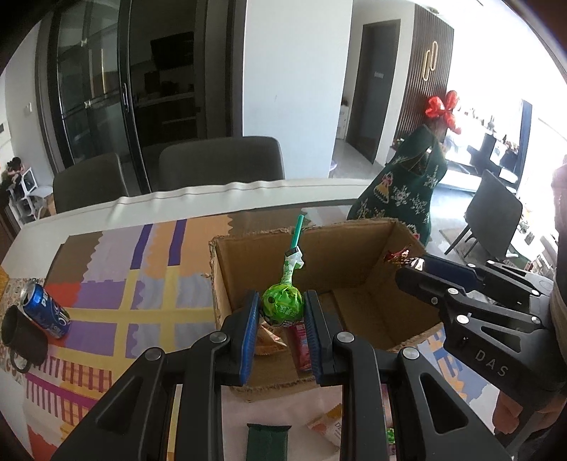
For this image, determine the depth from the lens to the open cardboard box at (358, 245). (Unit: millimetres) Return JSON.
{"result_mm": 266}
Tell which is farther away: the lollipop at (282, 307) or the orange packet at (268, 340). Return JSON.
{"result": "orange packet"}
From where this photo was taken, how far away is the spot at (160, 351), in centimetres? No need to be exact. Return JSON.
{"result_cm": 6}
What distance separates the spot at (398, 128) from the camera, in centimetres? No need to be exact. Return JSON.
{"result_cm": 198}
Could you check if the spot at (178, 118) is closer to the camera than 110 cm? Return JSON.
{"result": false}
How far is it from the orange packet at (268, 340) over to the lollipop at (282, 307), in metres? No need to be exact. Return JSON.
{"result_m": 0.16}
